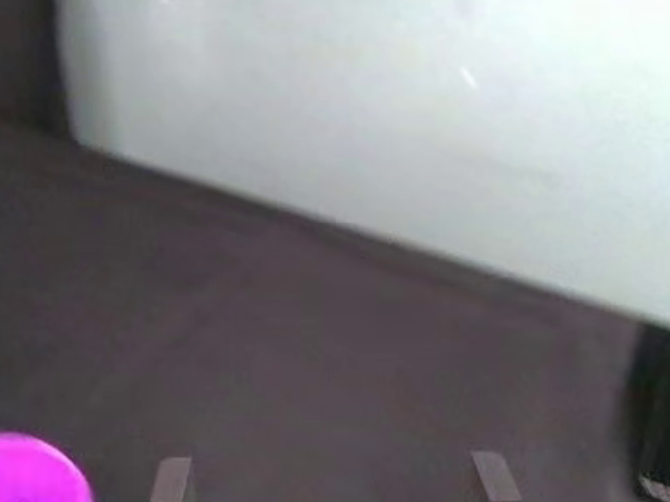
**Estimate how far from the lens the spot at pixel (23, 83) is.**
80.0 centimetres, roughly.

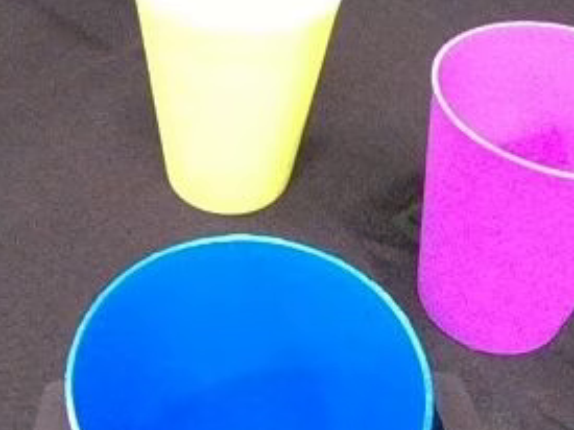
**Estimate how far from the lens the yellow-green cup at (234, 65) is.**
22.9 centimetres, roughly.

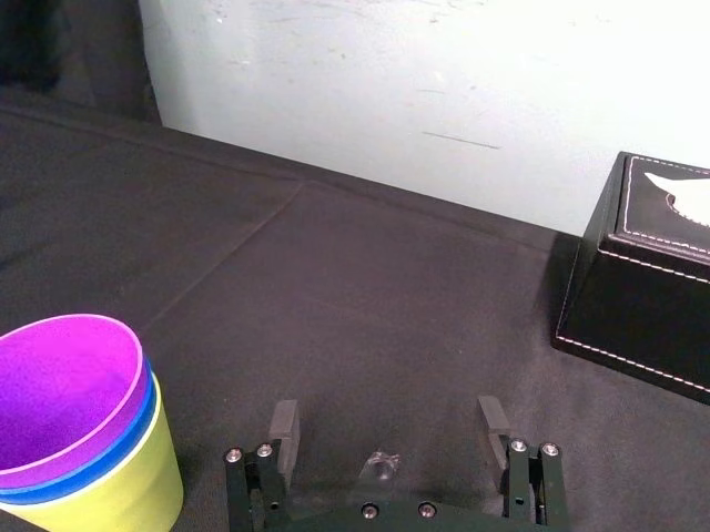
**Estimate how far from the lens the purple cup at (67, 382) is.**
18.4 centimetres, roughly.

